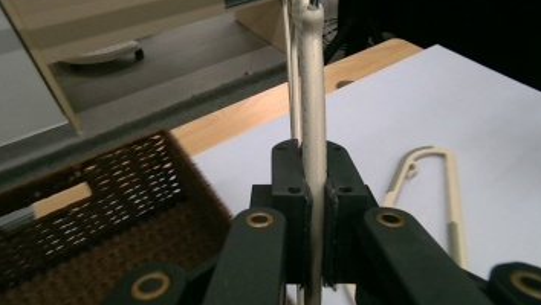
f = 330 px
Find the depth of the spot at pixel (537, 60). Reply in plain English.
It's 0.92 meters away.
I want to know how far the spot at pixel (119, 115) is from the camera. Reply in plain English.
About 1.51 meters.
camera to the spot at pixel (38, 284) distance pls
Reply in plain English.
0.35 meters, roughly.
What is the depth value of the spot at pixel (178, 14)? Reply in plain English.
About 1.42 meters.
What's the camera's distance to the spot at pixel (255, 12)? Reply in plain English.
The spot at pixel (255, 12) sits about 1.97 meters away.
